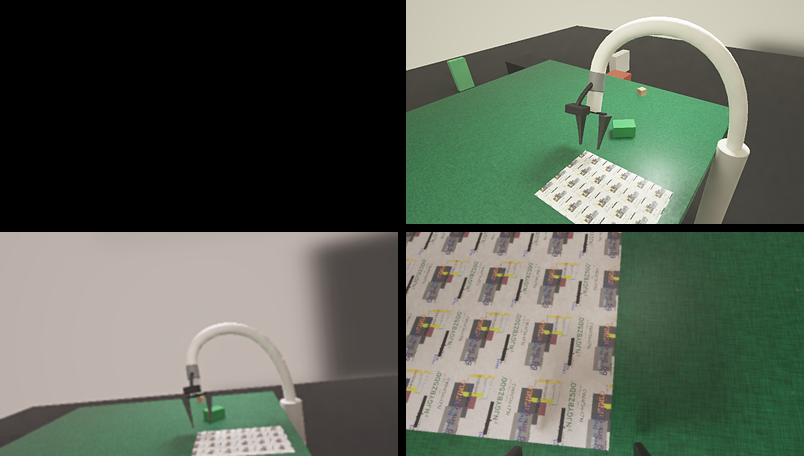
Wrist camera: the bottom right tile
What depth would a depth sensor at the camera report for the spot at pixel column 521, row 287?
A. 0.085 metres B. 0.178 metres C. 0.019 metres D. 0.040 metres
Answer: B
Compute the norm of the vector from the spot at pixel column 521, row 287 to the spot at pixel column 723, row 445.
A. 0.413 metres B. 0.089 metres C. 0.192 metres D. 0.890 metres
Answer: C
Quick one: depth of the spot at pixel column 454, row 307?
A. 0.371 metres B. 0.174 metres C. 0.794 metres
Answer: B
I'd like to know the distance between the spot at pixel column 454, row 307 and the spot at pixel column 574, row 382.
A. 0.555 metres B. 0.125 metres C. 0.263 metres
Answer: B
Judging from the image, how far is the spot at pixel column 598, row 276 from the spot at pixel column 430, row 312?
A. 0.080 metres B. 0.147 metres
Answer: B
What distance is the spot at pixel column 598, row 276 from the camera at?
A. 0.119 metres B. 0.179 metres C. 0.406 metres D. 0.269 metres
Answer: B
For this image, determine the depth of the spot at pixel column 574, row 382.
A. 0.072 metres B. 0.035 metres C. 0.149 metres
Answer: C
